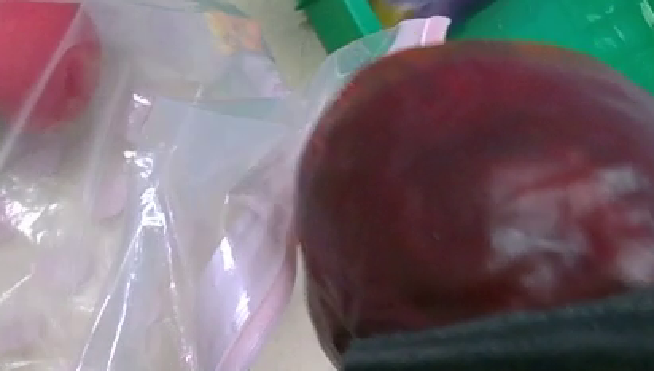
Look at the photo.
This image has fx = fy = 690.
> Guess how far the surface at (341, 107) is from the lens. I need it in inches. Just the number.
4.8
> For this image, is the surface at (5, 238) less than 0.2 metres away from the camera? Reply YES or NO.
NO
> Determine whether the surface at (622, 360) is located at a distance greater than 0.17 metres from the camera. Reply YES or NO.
NO
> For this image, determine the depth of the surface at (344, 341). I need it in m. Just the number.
0.110
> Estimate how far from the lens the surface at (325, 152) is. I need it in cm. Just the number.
11.8
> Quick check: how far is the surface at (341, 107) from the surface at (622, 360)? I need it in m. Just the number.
0.064
